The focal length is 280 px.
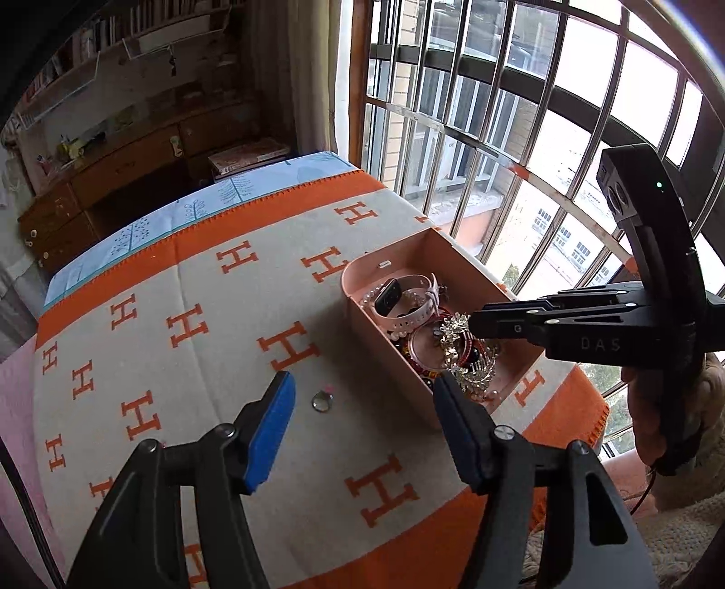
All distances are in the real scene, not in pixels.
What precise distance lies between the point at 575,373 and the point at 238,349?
367 mm

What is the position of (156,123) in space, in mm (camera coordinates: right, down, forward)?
(-813, -733, 692)

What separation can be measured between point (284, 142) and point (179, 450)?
3.266 ft

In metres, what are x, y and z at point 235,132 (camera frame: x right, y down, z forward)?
(-0.484, -0.675, 0.841)

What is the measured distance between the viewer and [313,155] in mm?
511

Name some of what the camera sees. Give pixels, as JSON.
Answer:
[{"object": "red bangle", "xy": [419, 349]}, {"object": "small ring", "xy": [322, 400]}]

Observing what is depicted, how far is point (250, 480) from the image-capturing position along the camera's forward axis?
2.43 inches

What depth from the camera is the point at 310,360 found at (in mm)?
246

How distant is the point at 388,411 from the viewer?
22.1 cm

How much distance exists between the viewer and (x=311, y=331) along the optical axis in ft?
0.867

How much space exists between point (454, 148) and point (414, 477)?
2.319 ft

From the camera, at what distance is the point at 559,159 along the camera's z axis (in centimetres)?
36.7

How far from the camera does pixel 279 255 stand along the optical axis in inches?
12.74

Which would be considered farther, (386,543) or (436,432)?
(436,432)

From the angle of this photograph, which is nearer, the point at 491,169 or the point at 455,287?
the point at 455,287

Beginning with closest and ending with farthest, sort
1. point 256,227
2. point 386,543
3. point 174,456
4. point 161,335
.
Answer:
1. point 174,456
2. point 386,543
3. point 161,335
4. point 256,227

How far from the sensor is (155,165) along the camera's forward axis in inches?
28.83

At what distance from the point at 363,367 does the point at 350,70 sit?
2.916 feet
